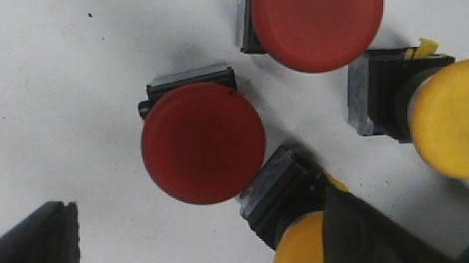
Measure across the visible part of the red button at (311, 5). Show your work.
Actual size ≈ 3.7 cm
Endpoints: (252, 5), (382, 5)
Apparent size = 382 − 252 = 130 px
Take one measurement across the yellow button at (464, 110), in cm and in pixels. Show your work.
Actual size ≈ 3.7 cm
Endpoints: (464, 61), (464, 178)
Apparent size = 178 − 61 = 117 px
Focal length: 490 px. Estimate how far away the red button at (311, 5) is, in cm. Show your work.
Distance from the camera = focal length × actual size / apparent size = 490 × 3.7 / 130 = 13.9 cm
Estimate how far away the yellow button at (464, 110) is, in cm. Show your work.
Distance from the camera = focal length × actual size / apparent size = 490 × 3.7 / 117 = 15.5 cm
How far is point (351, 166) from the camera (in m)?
0.231
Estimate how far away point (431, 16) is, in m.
0.218
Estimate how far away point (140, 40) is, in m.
0.213
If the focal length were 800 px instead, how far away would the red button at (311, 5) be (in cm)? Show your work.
Distance from the camera = focal length × actual size / apparent size = 800 × 3.7 / 130 = 22.8 cm
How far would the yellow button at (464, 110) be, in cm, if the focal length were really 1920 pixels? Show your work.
Distance from the camera = focal length × actual size / apparent size = 1920 × 3.7 / 117 = 60.7 cm
